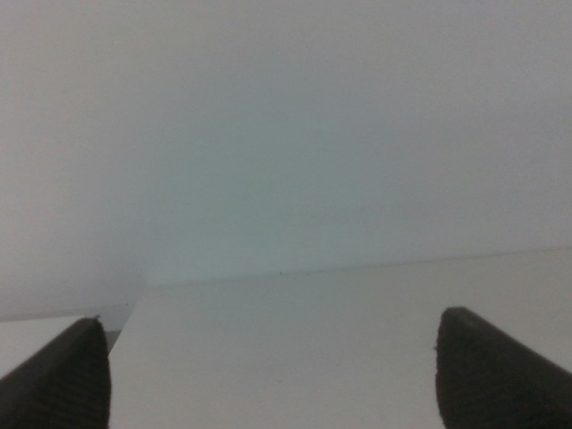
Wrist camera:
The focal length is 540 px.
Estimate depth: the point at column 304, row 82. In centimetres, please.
Approximately 60.0 cm.
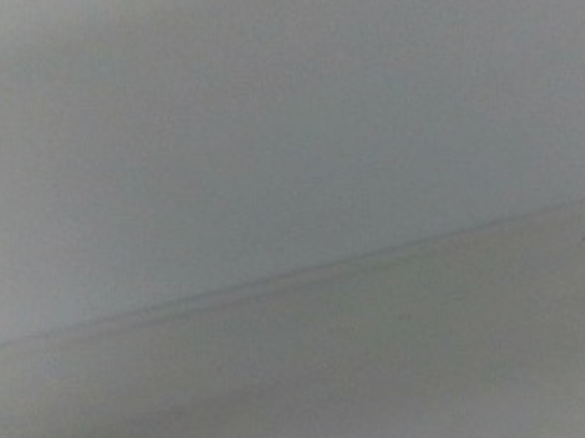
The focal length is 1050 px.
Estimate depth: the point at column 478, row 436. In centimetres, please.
Approximately 46.0 cm.
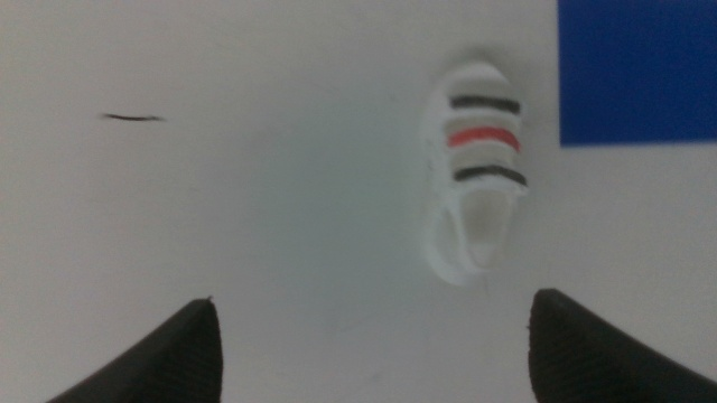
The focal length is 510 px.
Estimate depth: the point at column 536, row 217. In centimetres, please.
Approximately 31.6 cm.
